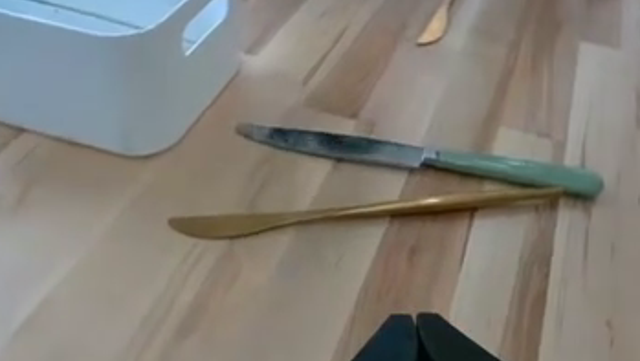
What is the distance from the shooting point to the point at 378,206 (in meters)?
0.315

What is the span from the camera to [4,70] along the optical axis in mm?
332

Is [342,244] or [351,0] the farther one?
[351,0]

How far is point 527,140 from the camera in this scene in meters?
0.365

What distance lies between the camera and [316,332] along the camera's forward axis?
0.257 meters

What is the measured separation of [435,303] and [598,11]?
0.356 metres

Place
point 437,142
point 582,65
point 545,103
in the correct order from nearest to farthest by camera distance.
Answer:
point 437,142 → point 545,103 → point 582,65

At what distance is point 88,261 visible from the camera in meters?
0.287

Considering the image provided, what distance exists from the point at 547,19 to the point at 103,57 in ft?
1.154

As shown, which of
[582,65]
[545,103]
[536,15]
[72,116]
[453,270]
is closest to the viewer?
[453,270]

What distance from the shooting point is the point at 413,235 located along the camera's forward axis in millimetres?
302

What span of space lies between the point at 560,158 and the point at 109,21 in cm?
30.8

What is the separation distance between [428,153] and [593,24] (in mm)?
237

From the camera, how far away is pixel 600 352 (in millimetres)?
249

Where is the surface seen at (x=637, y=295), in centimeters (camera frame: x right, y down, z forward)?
(15.5, 5.6, 27.4)

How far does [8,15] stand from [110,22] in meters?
0.124

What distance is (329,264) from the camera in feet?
0.943

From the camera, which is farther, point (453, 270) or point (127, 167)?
point (127, 167)

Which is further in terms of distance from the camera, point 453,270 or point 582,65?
point 582,65

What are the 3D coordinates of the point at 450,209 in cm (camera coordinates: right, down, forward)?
(7.1, 1.6, 31.7)

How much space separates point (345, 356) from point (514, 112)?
8.56 inches

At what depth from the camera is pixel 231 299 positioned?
0.888 feet

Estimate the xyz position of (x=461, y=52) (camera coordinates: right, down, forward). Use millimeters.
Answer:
(105, -94, 443)
